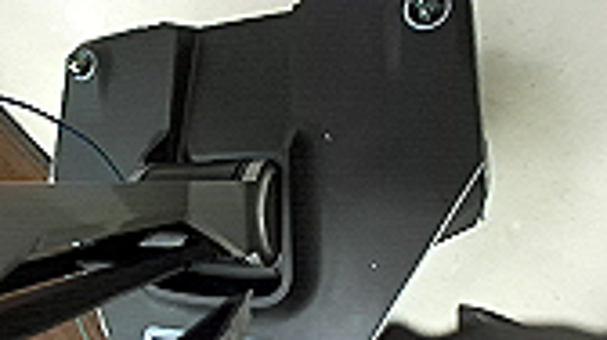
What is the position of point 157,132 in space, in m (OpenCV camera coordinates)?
(-0.218, -0.057, 0.488)

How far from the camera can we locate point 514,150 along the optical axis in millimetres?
621

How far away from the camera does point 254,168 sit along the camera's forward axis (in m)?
0.349

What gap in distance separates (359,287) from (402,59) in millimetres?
280

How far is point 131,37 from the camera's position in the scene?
532 mm

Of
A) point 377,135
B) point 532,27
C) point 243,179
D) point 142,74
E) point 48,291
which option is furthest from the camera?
point 532,27

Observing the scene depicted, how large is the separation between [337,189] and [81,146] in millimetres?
429

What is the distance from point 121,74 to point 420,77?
18.08 inches

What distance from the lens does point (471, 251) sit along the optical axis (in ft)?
2.091

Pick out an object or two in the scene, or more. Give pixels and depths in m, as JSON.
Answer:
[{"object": "pale floor", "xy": [550, 182], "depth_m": 0.608}]

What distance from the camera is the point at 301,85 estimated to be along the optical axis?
427mm

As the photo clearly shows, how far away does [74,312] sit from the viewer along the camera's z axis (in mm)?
187

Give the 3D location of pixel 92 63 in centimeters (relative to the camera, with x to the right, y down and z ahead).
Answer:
(-34.7, -17.6, 53.5)

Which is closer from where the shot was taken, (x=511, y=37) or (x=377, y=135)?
(x=377, y=135)

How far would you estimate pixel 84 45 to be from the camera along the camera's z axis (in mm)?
550

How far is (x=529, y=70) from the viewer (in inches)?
23.94

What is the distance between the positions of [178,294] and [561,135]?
27.41 inches

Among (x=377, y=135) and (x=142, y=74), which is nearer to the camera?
(x=377, y=135)
